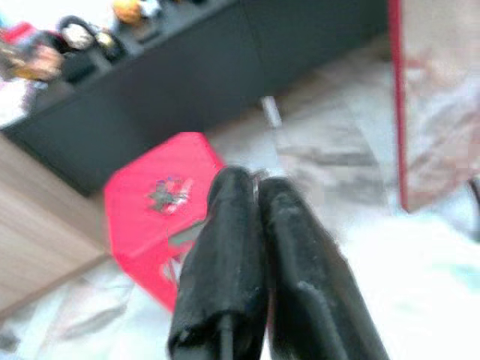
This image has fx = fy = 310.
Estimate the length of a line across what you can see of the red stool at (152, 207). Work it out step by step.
True size: about 35.2 cm
Opposite edges: (129, 275), (178, 134)
Size in the image = sqrt((178 - 129)^2 + (275 - 134)^2) = 149 px
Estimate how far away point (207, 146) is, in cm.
71.5
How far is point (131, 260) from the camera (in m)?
0.578
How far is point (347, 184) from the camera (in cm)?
103.9
